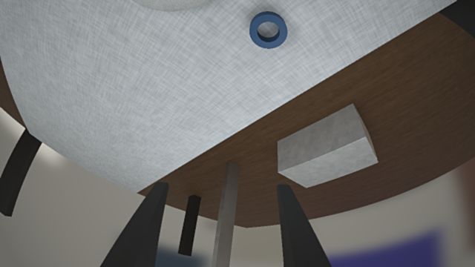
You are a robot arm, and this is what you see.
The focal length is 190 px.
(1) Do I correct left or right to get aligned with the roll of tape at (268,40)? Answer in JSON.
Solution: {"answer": "right"}
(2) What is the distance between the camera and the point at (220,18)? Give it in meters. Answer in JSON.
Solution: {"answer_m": 0.238}
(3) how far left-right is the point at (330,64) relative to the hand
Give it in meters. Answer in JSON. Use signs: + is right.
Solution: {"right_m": 0.166}
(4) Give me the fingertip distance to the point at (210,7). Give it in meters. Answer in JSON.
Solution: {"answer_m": 0.244}
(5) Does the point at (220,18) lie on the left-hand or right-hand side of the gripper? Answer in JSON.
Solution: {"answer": "left"}
